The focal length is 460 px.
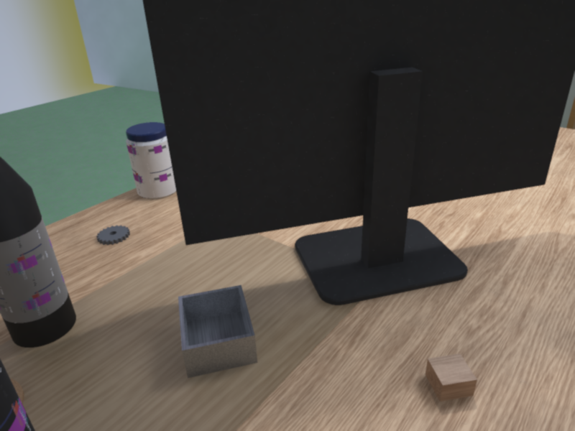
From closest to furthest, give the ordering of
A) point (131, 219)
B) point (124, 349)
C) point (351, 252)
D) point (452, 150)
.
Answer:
point (124, 349), point (452, 150), point (351, 252), point (131, 219)

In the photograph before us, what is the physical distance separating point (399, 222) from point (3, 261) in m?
0.482

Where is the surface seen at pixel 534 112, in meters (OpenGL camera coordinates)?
(0.342, 0.143, -0.633)

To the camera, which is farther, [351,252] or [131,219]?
[131,219]

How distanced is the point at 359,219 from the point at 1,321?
55.5 cm

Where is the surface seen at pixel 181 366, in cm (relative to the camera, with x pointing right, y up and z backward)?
(-12.1, -17.2, -52.1)

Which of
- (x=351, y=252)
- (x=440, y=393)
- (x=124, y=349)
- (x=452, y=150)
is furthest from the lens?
(x=351, y=252)

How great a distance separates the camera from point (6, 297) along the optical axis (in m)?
0.518

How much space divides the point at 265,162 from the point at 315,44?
0.487 feet

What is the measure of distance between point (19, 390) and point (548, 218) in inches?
31.75

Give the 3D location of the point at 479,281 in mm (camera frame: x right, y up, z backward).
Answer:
(267, -91, -635)

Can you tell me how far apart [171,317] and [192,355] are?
11.3 centimetres

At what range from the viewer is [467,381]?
459 mm

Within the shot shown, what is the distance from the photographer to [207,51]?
1.599 ft

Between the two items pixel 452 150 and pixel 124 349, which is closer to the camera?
pixel 124 349

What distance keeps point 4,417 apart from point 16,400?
2.2 cm

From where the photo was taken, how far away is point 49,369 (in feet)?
1.722

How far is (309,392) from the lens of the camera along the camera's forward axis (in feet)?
1.586

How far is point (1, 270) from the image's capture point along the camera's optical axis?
50.0cm

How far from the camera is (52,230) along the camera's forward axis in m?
0.803

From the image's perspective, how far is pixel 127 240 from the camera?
0.766m

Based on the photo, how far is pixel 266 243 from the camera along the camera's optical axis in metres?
0.739
